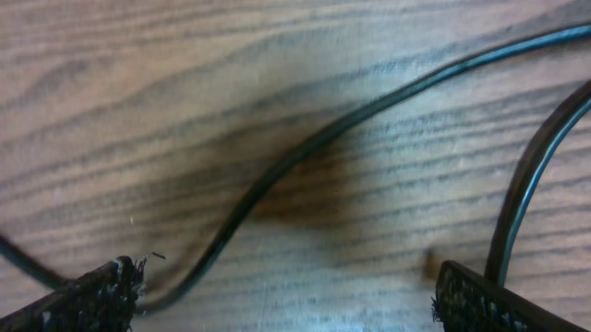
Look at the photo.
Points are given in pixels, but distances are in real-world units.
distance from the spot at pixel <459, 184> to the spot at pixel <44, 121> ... 16 cm
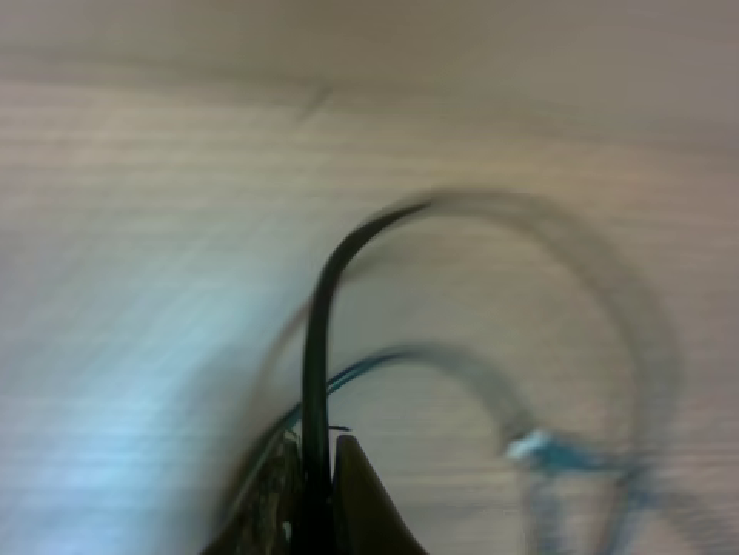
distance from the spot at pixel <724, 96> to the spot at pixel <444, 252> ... 18 cm
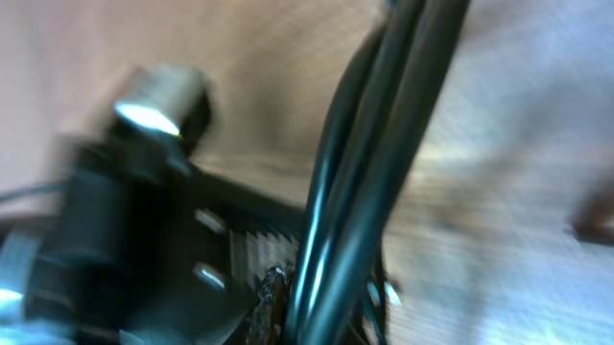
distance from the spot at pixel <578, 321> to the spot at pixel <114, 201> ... 18 cm
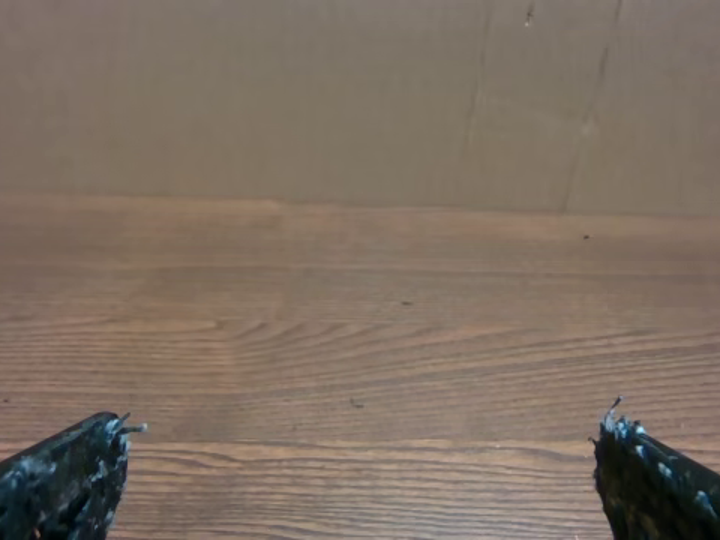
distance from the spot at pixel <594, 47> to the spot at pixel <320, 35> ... 31 cm
